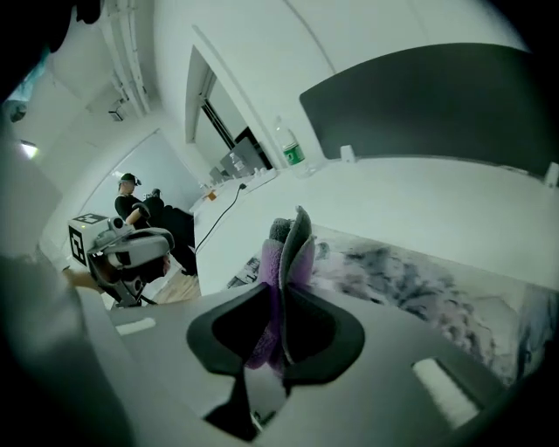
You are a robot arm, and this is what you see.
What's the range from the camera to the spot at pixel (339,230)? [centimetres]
22.9cm from the camera.

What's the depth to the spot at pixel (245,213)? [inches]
Somewhere near 19.9in.

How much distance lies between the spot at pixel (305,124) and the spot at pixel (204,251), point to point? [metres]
Around 0.664m.

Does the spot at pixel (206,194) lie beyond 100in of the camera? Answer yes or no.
no

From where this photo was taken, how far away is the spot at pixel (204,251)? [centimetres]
I'd estimate 45.0cm.

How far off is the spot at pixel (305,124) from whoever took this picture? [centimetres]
Maybe 49.6cm.

